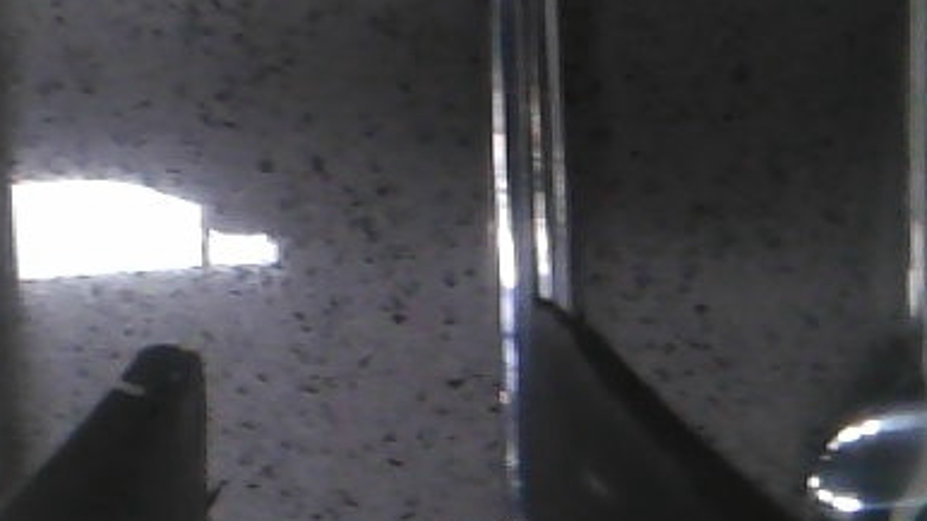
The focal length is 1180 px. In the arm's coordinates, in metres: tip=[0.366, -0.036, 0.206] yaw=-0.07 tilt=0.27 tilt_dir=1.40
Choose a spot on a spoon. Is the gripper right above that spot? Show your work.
Spoon: pixel (911, 481)
Where the gripper would land: (361, 242)
Gap right in the picture ≈ 0.096 m
Gap up in the picture ≈ -0.045 m
Picture right, in the arm's axes = (cos(yaw), sin(yaw)) = (cos(-0.07), sin(-0.07)) = (0.998, -0.070)
Picture up, in the arm's axes = (-sin(yaw), cos(yaw)) = (0.070, 0.998)
Move = gap right × picture right + gap up × picture up = 0.096 × (0.998, -0.070) + (-0.045) × (0.070, 0.998) = (0.093, -0.052) m
Target = tip + move = (0.366, -0.036) + (0.093, -0.052) = (0.459, -0.088) m
Distance to move = √(0.093² + (-0.052)²) = 0.107 m
Lined up (within 0.02 m)? 0.107 ≥ 0.02, so no
